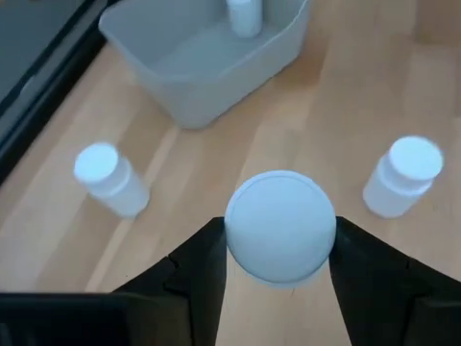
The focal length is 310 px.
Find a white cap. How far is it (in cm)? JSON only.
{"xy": [280, 214], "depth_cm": 9.6}
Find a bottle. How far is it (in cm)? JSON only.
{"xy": [409, 167], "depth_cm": 21.3}
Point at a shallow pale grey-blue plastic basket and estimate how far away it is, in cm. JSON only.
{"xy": [200, 67], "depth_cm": 37.4}
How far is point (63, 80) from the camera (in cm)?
37.1
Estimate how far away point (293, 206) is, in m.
0.096
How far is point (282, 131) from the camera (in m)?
0.322
